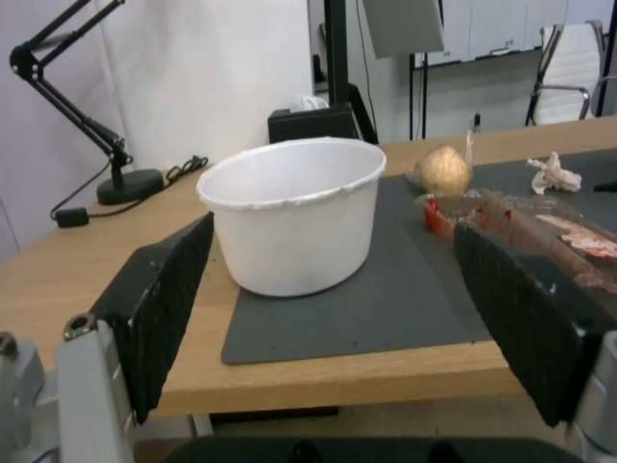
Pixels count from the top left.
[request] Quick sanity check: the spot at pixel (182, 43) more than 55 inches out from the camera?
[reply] nope
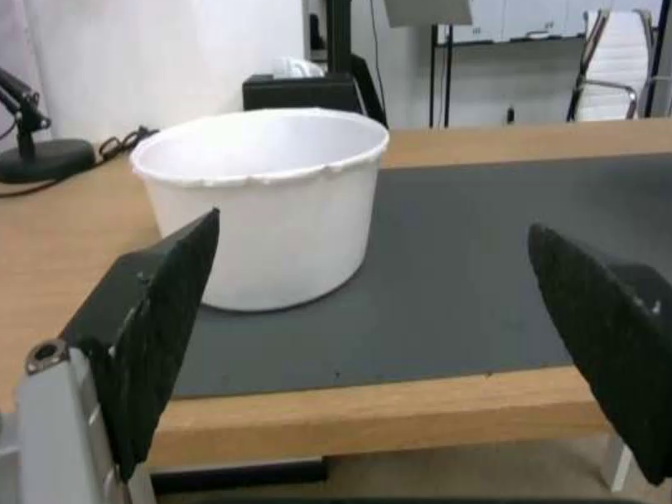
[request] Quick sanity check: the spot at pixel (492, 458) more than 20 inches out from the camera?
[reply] yep
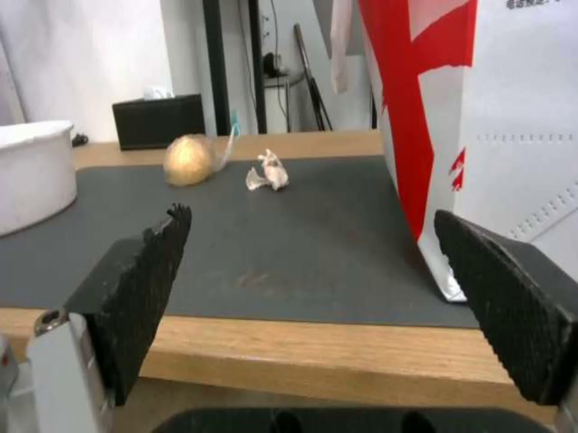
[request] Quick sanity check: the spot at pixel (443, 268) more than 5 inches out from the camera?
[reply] yep
